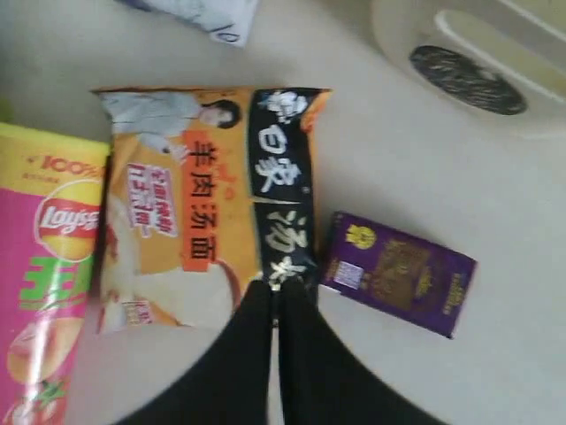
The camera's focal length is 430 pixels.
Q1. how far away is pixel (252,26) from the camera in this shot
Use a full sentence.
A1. The distance between the camera and pixel (252,26) comes out to 12.1 inches.

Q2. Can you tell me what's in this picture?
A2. A dark gripper reaches in from the bottom over a pale surface holding an orange packet with Chinese writing, a pink Lay's package, a small purple packet and part of a pale object with a dark oval on it.

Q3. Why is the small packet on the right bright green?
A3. It isn't green; the small packet on the right is dark purple with gold-toned markings.

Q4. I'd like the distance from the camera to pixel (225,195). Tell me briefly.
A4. Pixel (225,195) sits 9.9 inches from the camera.

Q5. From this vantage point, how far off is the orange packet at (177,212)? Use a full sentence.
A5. Along the camera's viewing axis, the orange packet at (177,212) is 10.0 inches out.

